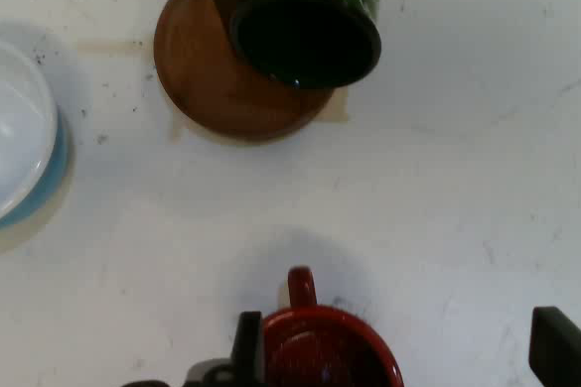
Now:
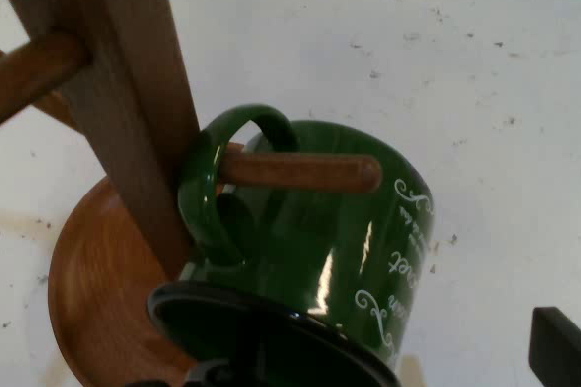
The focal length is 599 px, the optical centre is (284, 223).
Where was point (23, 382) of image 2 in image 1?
[157, 138]
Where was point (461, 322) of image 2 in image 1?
[426, 39]
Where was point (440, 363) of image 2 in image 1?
[416, 67]
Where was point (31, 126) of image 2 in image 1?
out of view
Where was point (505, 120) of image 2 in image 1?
out of view
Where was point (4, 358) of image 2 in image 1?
[140, 128]
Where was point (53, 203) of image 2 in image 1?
[138, 28]
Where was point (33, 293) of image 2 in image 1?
[145, 87]
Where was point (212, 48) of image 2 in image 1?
out of view
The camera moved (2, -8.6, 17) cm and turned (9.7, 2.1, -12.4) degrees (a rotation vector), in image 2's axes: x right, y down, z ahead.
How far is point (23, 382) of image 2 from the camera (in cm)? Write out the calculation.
Same point in image 1: (157, 138)
Lens distortion: small
With the camera's turn undone = (157, 138) rotated by (-9.7, -2.1, 12.4) degrees = (146, 211)
Parallax in y = 211 − 382 = -171 px
Pixels from centre = 211 − 223 = -12 px
Depth = (focal length × move down − pixels from centre × move ahead) ÷ parallax = (599 × (-8.6) − (-12) × 17) ÷ (-171) = (-5151.4 − (-204)) ÷ (-171) = -4947.4 ÷ (-171) = 28.9 cm
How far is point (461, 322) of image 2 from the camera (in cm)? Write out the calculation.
Same point in image 1: (426, 39)
Lens distortion: small
With the camera's turn undone = (426, 39) rotated by (-9.7, -2.1, 12.4) degrees = (423, 176)
Parallax in y = 176 − 322 = -146 px
Pixels from centre = 176 − 223 = -47 px
Depth = (focal length × move down − pixels from centre × move ahead) ÷ parallax = (599 × (-8.6) − (-47) × 17) ÷ (-146) = (-5151.4 − (-799)) ÷ (-146) = -4352.4 ÷ (-146) = 29.8 cm
